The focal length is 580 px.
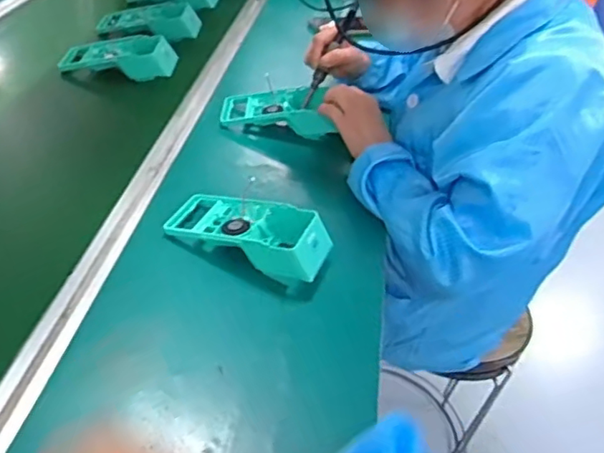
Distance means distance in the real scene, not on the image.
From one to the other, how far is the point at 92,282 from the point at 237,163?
11.38 inches

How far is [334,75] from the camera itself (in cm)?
93.3

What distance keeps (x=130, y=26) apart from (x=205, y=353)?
29.10 inches

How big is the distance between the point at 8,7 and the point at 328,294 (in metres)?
0.88

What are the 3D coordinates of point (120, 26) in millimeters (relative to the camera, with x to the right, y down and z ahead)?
(-342, -376, 1064)

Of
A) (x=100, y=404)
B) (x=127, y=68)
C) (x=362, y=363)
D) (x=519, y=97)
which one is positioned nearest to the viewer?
(x=100, y=404)

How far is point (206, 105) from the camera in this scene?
904 mm

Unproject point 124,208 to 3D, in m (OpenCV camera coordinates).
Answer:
(-0.219, -0.021, 0.693)

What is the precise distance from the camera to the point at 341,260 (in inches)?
27.13

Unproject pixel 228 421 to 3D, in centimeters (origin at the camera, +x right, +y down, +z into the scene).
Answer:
(-6.5, 17.3, 50.2)

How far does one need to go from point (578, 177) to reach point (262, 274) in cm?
36.3

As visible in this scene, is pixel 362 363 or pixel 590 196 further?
pixel 590 196

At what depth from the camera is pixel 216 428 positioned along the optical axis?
0.49m

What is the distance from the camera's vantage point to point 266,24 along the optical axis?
116.0 cm

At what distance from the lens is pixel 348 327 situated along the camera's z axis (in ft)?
2.04

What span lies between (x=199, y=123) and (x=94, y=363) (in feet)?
1.45

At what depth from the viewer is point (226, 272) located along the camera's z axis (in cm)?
64.1

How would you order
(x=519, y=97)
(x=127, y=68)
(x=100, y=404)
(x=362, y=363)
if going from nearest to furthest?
(x=100, y=404), (x=362, y=363), (x=519, y=97), (x=127, y=68)

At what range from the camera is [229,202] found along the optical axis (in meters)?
0.70

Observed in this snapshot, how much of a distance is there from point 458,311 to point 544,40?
1.293 ft

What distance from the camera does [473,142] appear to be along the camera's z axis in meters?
0.68

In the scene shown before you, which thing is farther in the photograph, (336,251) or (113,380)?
(336,251)

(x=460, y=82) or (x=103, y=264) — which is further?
(x=460, y=82)
